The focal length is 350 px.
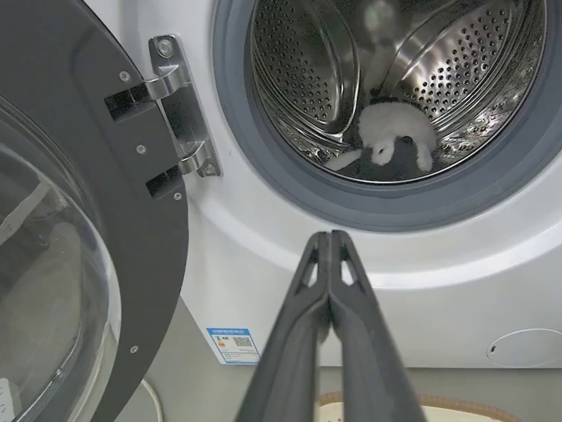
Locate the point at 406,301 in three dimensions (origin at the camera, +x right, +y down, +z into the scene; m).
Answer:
(0.161, 0.118, 0.434)

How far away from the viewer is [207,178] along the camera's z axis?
0.395m

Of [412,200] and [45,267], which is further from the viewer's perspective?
[412,200]

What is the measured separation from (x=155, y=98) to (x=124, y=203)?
0.303ft

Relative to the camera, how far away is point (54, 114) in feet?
0.822

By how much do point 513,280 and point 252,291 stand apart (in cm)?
33.2

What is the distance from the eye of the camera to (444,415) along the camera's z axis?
38.2 centimetres

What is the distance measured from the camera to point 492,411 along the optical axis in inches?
13.99

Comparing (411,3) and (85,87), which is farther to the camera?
(411,3)

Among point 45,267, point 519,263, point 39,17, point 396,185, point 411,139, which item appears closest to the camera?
point 39,17

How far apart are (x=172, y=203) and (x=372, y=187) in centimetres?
24.9

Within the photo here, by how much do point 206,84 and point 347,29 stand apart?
395mm

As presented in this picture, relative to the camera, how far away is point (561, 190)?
320 millimetres

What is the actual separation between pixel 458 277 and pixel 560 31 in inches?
10.80

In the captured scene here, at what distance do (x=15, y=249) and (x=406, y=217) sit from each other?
1.151ft

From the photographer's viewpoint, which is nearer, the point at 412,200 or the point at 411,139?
the point at 412,200

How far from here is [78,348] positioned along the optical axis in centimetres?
30.5

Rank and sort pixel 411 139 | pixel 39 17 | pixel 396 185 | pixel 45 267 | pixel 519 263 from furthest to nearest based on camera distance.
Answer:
pixel 411 139, pixel 396 185, pixel 519 263, pixel 45 267, pixel 39 17

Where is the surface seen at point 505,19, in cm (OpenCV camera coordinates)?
(37.9, -32.8, 53.8)

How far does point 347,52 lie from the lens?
0.639 metres

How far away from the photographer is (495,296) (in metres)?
0.401

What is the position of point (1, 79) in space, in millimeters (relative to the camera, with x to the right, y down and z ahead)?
(-170, -80, 227)

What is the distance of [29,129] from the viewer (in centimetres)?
24.4
